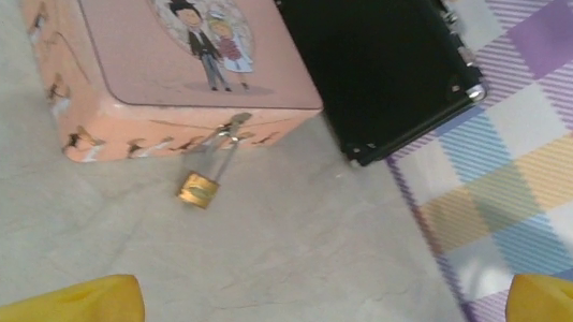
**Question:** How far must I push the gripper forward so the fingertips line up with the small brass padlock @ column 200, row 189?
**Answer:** The small brass padlock @ column 200, row 189 is 0.249 m ahead.

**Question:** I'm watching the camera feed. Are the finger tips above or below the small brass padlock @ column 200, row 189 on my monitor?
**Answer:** The finger tips appear below the small brass padlock @ column 200, row 189 in the camera image.

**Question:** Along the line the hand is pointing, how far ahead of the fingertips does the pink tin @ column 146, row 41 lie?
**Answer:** It's 0.257 m.

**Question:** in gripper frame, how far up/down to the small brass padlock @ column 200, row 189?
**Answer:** Shift 0.132 m down.

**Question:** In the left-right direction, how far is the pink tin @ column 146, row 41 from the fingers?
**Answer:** Maybe 0.135 m to the left.

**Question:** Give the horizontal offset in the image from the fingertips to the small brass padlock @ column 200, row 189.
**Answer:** About 0.108 m to the left.

